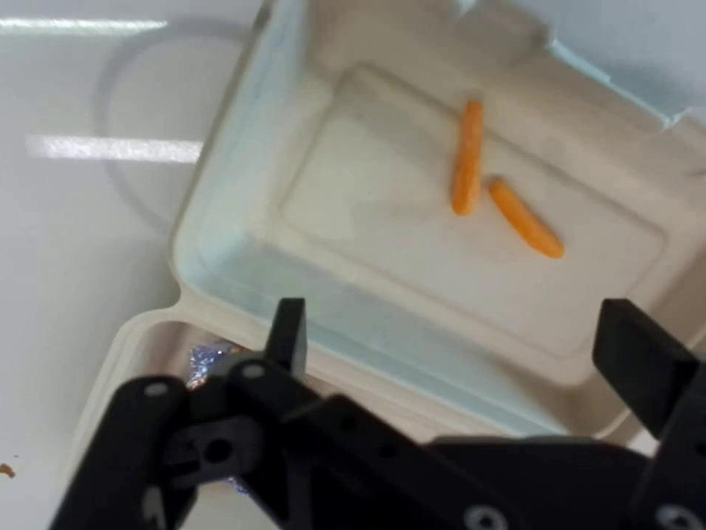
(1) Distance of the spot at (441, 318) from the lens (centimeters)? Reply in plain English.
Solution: In this image, the depth of the spot at (441, 318) is roughly 26.8 centimeters.
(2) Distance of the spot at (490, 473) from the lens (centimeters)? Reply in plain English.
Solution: In this image, the depth of the spot at (490, 473) is roughly 8.7 centimeters.
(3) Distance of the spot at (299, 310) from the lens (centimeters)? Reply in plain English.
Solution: In this image, the depth of the spot at (299, 310) is roughly 14.6 centimeters.
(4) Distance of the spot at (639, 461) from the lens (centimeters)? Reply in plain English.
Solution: In this image, the depth of the spot at (639, 461) is roughly 9.1 centimeters.
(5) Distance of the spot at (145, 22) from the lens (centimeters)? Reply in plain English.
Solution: In this image, the depth of the spot at (145, 22) is roughly 20.7 centimeters.
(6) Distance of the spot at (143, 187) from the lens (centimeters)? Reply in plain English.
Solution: In this image, the depth of the spot at (143, 187) is roughly 24.1 centimeters.
